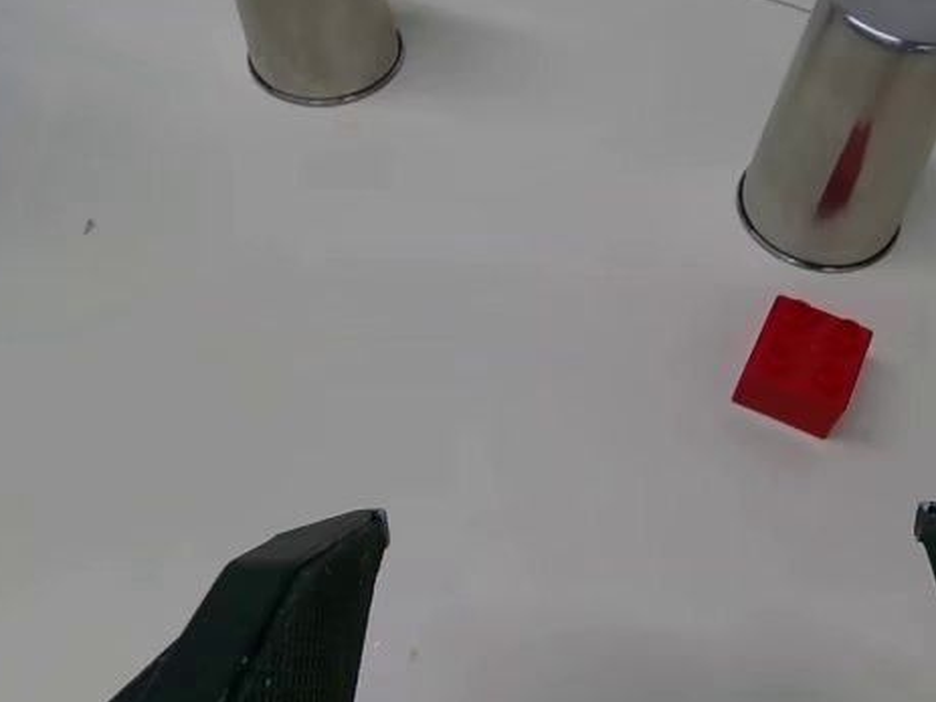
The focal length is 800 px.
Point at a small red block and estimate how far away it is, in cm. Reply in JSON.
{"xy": [811, 351], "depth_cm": 23.9}
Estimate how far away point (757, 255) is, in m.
0.28
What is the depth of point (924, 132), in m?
0.24
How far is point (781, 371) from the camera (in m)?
0.24
